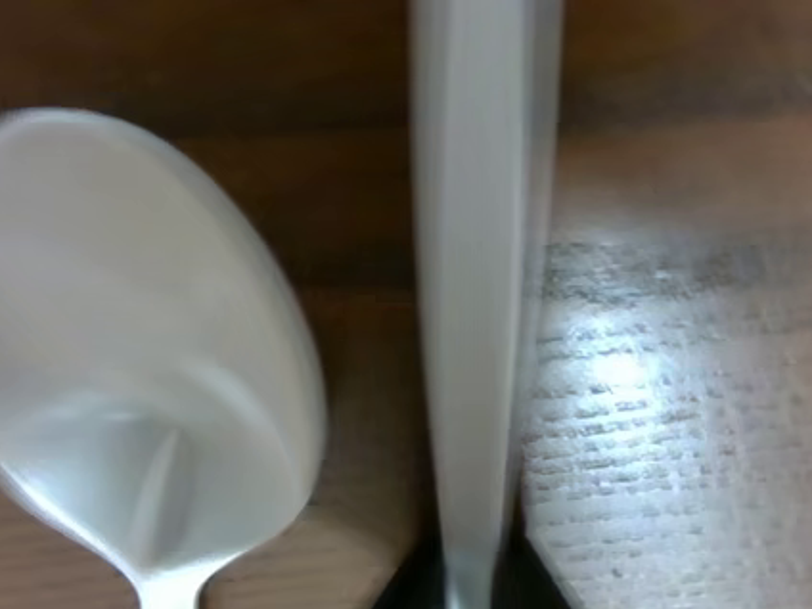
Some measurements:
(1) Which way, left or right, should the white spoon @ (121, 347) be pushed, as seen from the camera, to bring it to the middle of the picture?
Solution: right
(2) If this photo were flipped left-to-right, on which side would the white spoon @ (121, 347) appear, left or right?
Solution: right
